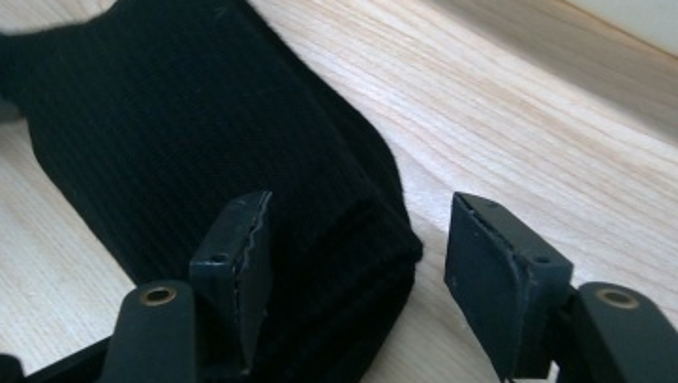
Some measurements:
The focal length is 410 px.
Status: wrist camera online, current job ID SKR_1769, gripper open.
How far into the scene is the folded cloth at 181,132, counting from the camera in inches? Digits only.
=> 4.7
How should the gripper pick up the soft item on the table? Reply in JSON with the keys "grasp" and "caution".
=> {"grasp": "pinch a raised fold or edge of the fabric between the jaws", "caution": "lift slowly so it does not slip or snag"}
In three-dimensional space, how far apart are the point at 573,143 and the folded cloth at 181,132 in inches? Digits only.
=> 4.7
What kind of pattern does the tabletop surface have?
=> Light wood grain
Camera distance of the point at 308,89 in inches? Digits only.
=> 5.0
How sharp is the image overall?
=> Somewhat soft and slightly blurry
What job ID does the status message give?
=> The job ID is SKR_1769.
